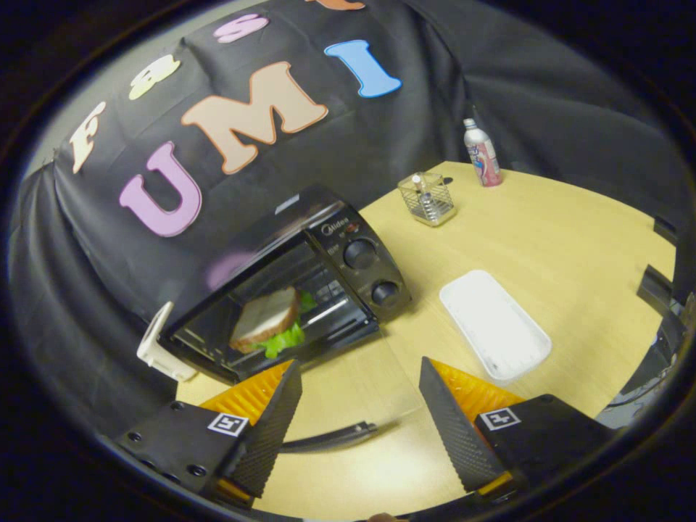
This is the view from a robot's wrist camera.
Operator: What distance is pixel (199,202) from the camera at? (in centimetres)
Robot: 61.5 cm
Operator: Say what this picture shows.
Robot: A two-jawed gripper faces a black toaster oven with a sandwich inside, with a few other items nearby.
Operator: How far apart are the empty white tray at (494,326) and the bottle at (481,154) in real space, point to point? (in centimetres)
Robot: 43.1 cm
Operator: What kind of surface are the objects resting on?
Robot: They are resting on a light wooden-looking tabletop.
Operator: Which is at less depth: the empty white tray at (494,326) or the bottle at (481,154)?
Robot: the empty white tray
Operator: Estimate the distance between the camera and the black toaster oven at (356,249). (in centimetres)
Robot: 23.8 cm
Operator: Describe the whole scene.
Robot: A wide-angle view shows a black toaster oven holding a sandwich with lettuce, with a white tray, a wire basket and a bottle to its right. Behind them hangs dark cloth decorated with large colourful letters. The two jaws of a gripper reach in from the bottom of the view.
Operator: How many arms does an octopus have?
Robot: An octopus has eight arms.
